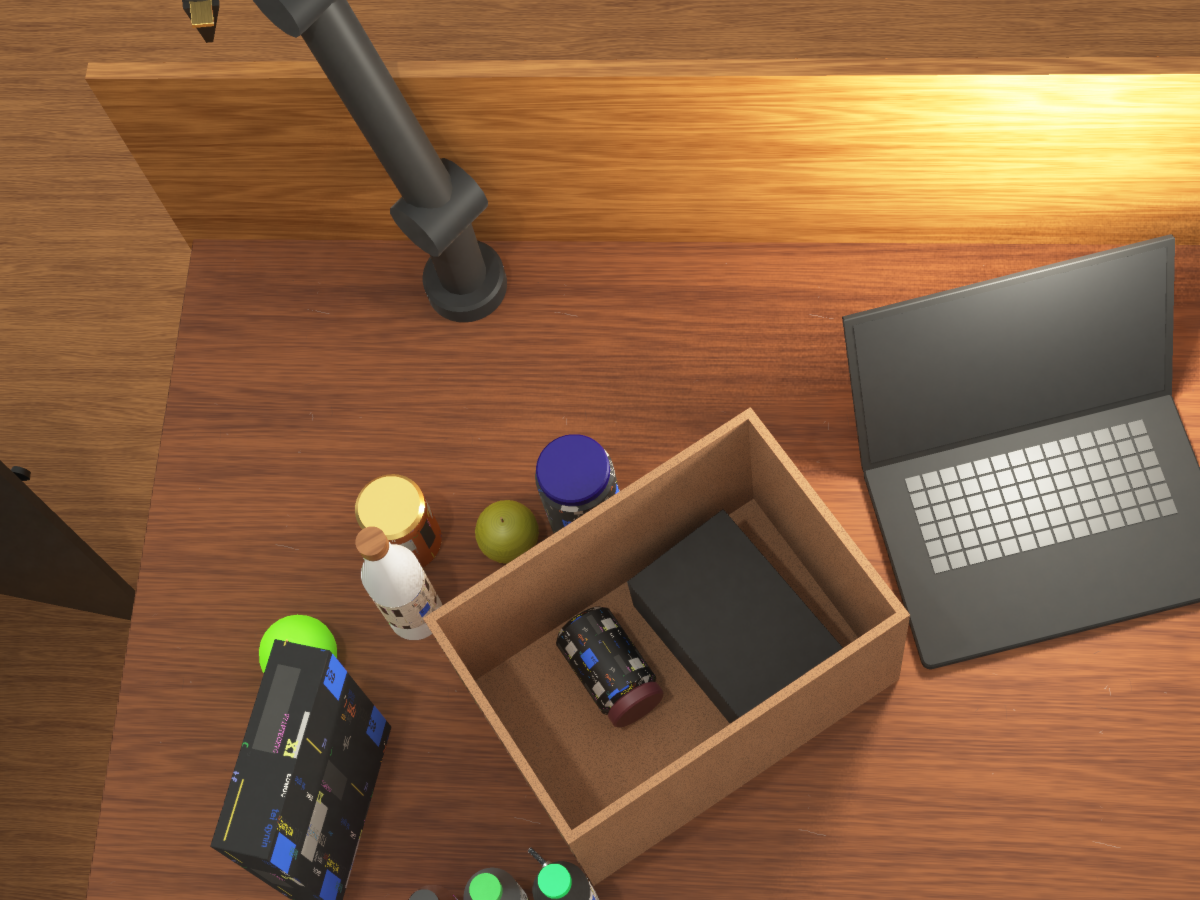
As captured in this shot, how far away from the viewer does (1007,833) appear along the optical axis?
188.2 cm

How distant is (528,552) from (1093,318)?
2.095 feet

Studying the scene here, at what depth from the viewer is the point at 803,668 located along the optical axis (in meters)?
1.88

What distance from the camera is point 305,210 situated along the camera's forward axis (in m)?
2.16

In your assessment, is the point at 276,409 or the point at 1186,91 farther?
the point at 276,409

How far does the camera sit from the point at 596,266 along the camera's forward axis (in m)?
2.18

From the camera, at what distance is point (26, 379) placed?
3073 millimetres

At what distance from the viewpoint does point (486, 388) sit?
2131 mm

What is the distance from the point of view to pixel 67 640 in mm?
2890

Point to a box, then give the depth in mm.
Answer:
(730, 617), 1908 mm

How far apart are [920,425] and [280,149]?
29.59 inches

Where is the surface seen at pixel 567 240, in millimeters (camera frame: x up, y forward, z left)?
(244, 2192, 38)

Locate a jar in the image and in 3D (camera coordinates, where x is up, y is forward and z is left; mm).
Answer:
[609, 666], at (-221, 1918, -10)

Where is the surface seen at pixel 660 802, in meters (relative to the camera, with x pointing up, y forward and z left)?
(-0.333, 1.778, -0.057)

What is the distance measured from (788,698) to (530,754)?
34.2 cm

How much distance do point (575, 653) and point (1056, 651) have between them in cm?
49.8

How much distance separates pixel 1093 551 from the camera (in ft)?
6.47

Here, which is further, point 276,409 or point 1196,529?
point 276,409

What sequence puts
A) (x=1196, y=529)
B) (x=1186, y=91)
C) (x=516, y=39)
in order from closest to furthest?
1. (x=1186, y=91)
2. (x=1196, y=529)
3. (x=516, y=39)
